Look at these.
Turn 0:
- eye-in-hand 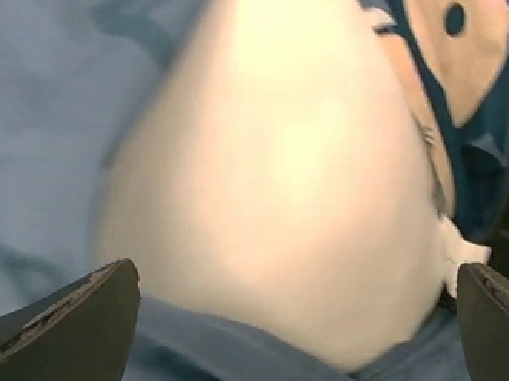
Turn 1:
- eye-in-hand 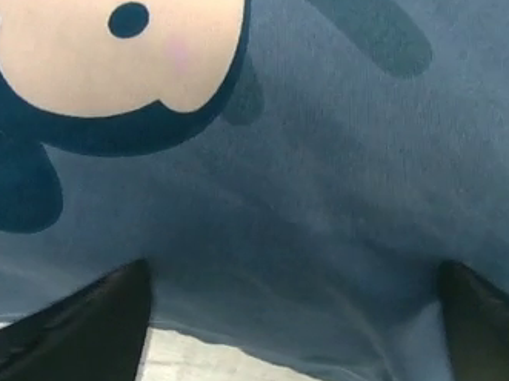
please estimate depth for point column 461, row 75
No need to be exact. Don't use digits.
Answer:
fourteen centimetres
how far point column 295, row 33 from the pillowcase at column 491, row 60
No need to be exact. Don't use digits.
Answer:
five centimetres
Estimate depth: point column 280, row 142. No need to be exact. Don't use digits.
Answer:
fifteen centimetres
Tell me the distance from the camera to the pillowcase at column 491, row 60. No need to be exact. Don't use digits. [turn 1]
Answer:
thirteen centimetres
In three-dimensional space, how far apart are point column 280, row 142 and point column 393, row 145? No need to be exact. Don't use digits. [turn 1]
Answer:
three centimetres
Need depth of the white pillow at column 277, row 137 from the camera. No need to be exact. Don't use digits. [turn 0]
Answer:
twenty-seven centimetres
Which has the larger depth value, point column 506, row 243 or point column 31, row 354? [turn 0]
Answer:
point column 506, row 243
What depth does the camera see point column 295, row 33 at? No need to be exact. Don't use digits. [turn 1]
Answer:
fourteen centimetres
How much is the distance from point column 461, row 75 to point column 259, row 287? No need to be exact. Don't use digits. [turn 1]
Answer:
seven centimetres
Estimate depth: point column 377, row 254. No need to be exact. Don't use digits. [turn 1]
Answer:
fifteen centimetres
